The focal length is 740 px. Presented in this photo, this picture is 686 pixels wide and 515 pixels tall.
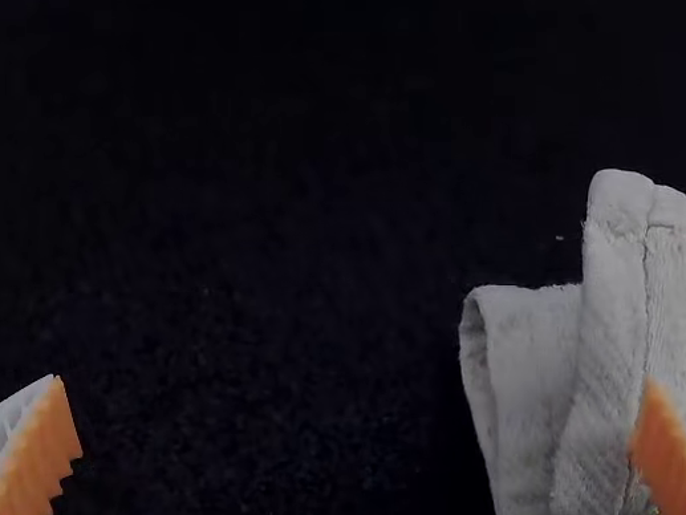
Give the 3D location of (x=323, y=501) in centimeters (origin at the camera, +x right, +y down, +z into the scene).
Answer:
(-0.5, 6.2, 17.7)

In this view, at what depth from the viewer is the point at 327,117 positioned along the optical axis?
247mm

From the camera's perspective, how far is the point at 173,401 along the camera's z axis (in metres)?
0.189

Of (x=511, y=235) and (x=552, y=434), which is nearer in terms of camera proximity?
(x=552, y=434)

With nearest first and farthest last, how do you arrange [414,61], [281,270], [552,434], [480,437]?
[552,434] → [480,437] → [281,270] → [414,61]

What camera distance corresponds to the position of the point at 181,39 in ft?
0.874

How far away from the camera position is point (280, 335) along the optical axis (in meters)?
0.202

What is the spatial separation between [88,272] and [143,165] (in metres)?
0.043

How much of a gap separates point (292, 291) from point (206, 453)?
54 mm

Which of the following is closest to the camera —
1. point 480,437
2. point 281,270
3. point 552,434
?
point 552,434

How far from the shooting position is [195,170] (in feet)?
0.760

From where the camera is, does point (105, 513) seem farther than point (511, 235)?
No

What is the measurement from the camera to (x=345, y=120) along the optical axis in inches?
9.72

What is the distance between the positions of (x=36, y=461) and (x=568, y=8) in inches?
11.11

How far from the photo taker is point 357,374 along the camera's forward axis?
197mm

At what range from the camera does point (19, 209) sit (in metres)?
0.219

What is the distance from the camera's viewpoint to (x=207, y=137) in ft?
0.786

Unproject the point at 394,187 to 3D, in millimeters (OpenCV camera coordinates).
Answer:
(16, -22, 232)

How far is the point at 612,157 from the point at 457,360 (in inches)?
4.07

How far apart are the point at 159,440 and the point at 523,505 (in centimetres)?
9.4

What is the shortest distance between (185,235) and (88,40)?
0.357 feet

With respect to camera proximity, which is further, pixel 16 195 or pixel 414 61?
pixel 414 61

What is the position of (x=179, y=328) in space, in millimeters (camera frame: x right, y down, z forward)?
(-46, 20, 201)
